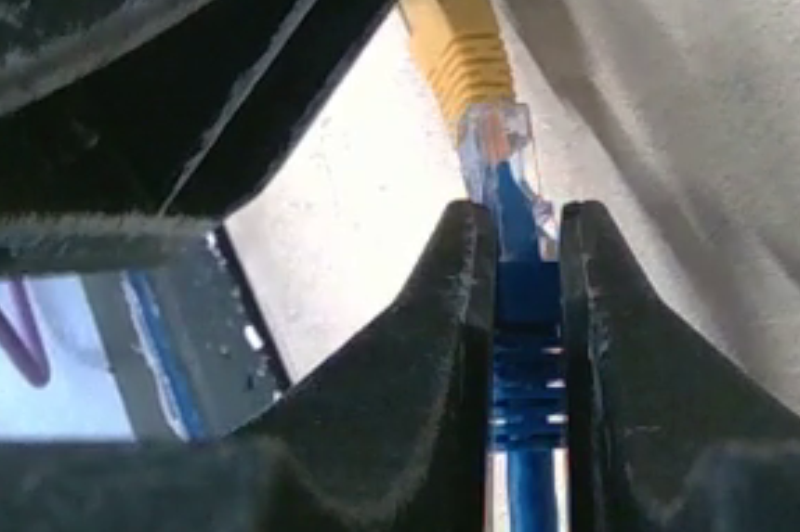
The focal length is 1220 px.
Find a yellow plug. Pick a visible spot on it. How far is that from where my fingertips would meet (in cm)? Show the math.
Where the fingertips would meet: at (528, 312), depth ≈ 14.8 cm
Yellow plug: at (444, 4), depth ≈ 17.8 cm
Forward = object depth - fingertip depth = 17.8 - 14.8 = 3.0 cm
Right of the fingertips ≈ -1.3 cm
Down from the fingertips ≈ -4.0 cm
Total distance = √(forward² + right² + down²) = √(3.0² + (-1.3)² + (-4.0)²) = 5.2 cm
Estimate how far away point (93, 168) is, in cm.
11.7
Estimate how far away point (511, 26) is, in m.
0.194
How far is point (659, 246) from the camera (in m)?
0.171
